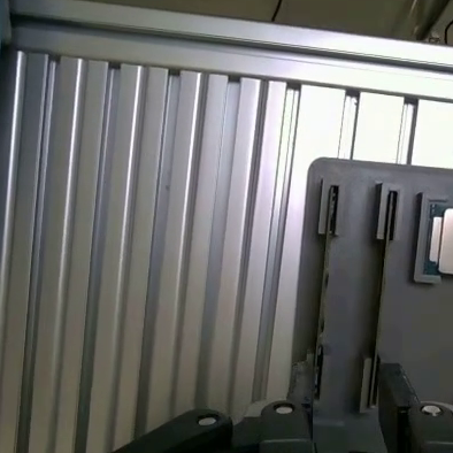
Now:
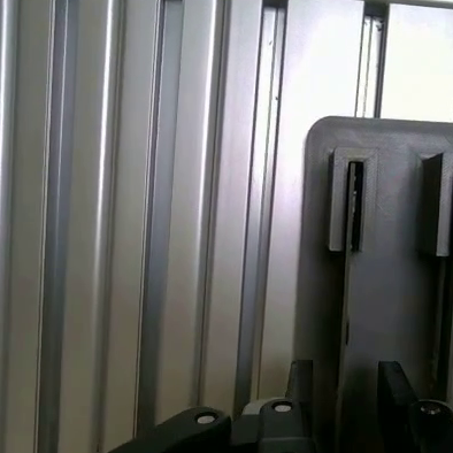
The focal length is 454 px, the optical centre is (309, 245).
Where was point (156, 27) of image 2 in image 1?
[223, 101]
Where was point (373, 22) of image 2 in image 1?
[351, 99]
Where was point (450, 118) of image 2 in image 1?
[393, 160]
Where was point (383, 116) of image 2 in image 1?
[354, 158]
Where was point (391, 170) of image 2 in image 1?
[357, 190]
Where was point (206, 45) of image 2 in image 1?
[252, 113]
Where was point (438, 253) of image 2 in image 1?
[378, 237]
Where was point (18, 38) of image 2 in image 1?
[143, 106]
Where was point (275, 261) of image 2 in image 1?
[287, 241]
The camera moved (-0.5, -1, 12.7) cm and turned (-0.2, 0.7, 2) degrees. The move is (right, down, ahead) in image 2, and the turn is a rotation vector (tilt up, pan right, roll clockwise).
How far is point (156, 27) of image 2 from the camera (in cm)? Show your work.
In image 1: (223, 101)
Lens distortion: small
With the camera's turn undone = (223, 101) rotated by (0.2, -0.7, -2) degrees = (212, 102)
Parallax in y = 102 − 27 = 75 px
Pixels from centre = 102 − 245 = -143 px
Depth = (focal length × move down − pixels from centre × move ahead) / parallax = (454 × (-1) − (-143) × 12.7) / 75 = (-454 − (-1816.1)) / 75 = 1362.1 / 75 = 18.2 cm
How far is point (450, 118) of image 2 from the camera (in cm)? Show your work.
In image 1: (393, 160)
Lens distortion: small
With the camera's turn undone = (393, 160) rotated by (0.2, -0.7, -2) degrees = (384, 156)
Parallax in x = 384 − 450 = -66 px
Pixels from centre = 384 − 309 = 75 px
Depth = (focal length × move right − pixels from centre × move ahead) / parallax = (454 × (-0.5) − 75 × 12.7) / (-66) = (-227 − 952.5) / (-66) = -1179.5 / (-66) = 17.9 cm
